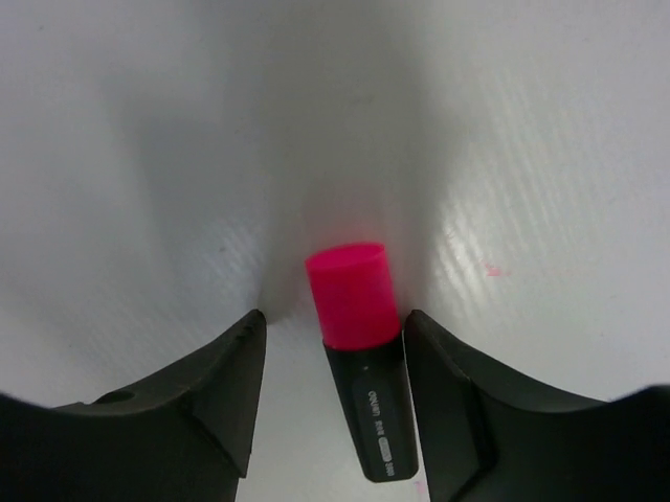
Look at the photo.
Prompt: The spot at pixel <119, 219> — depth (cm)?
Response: 13.4 cm from the camera.

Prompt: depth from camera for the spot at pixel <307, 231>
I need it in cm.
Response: Depth: 13.5 cm.

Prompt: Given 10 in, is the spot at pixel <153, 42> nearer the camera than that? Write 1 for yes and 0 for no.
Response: 1

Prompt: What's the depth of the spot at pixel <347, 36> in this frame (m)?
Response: Around 0.111 m.

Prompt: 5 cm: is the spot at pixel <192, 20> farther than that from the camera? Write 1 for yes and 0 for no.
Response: 1

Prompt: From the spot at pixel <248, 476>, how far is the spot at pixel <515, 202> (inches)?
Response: About 6.3 in.

